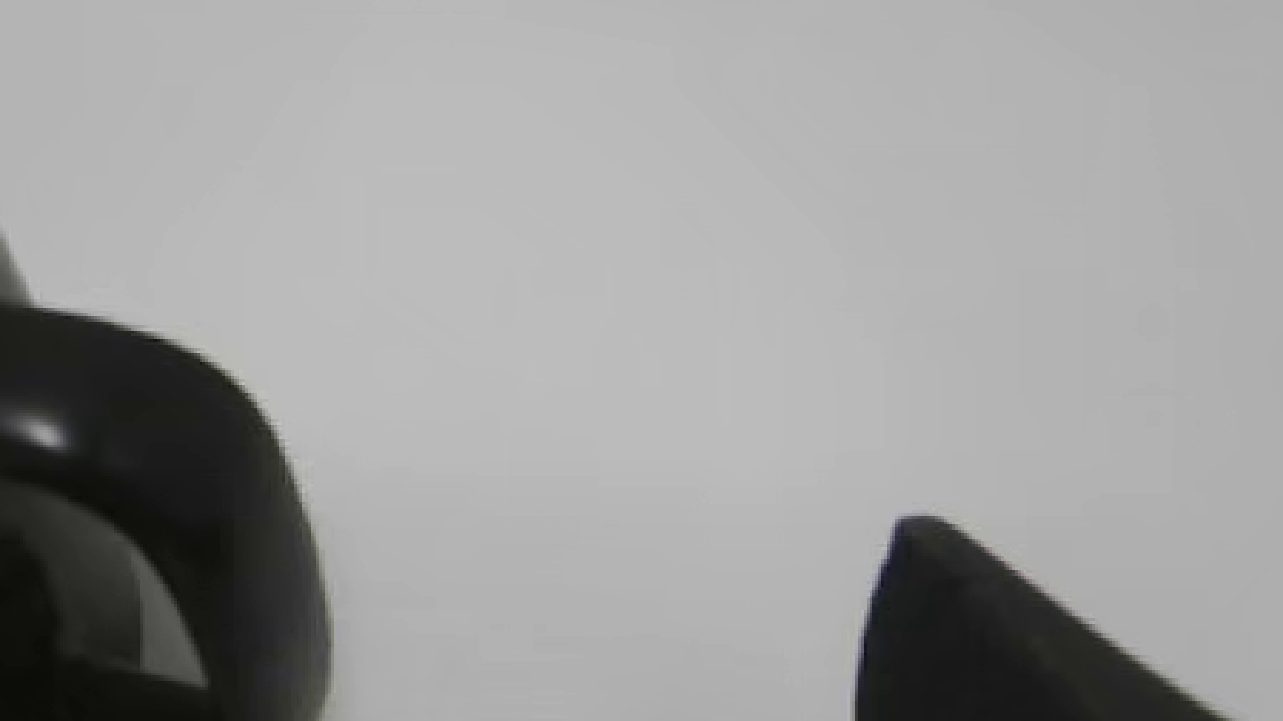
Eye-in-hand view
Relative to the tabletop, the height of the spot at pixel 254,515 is 3 inches.
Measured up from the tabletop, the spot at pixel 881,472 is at 0 inches.
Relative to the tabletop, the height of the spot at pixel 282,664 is 2 inches.
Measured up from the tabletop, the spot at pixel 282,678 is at 2 inches.
